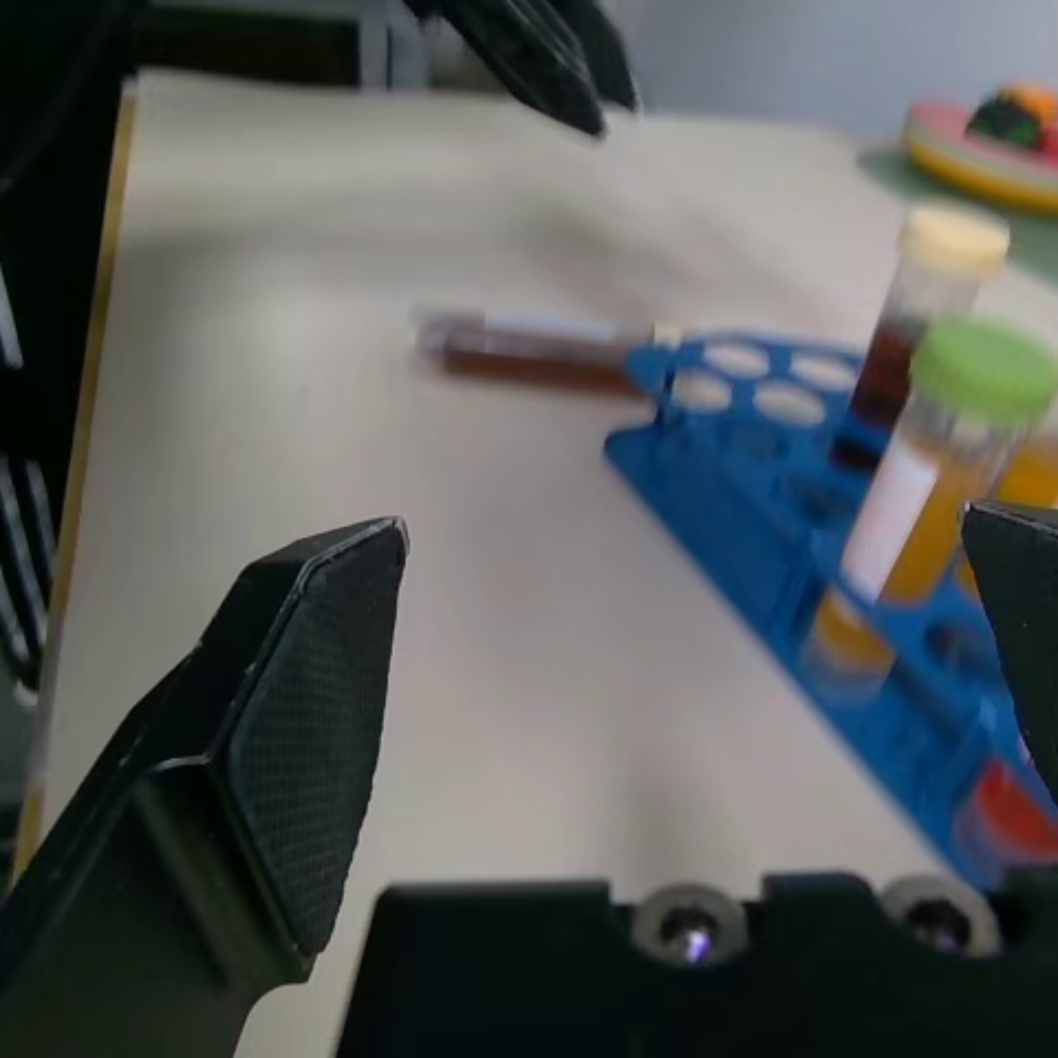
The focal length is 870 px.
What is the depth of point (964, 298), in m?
0.288
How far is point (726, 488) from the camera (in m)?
0.295
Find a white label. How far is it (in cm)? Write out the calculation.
Position in the image: (907, 474)
Endpoints: (862, 507), (911, 528)
Size in the image = √((911 - 862)² + (528 - 507)²) = 53 px
Actual size ≈ 1.4 cm
Distance from the camera = focal length · actual size / size in the image = 870 · 1.4 / 53 = 23.0 cm
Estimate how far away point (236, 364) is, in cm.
35.8
